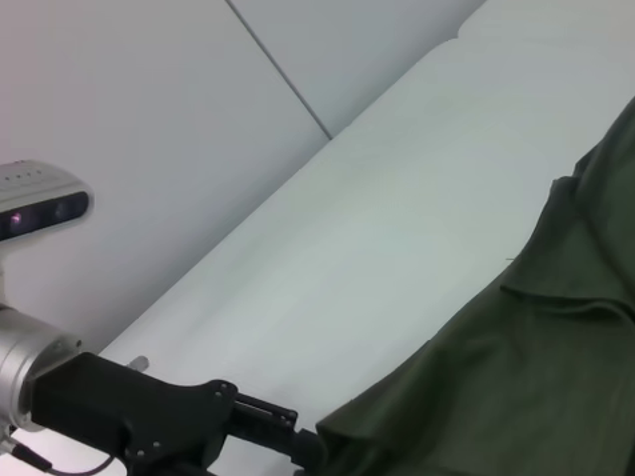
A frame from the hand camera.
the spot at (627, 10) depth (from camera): 0.622 m
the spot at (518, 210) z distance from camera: 0.517 m
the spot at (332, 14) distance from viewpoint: 0.786 m
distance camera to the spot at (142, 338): 0.736 m
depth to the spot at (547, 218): 0.458 m
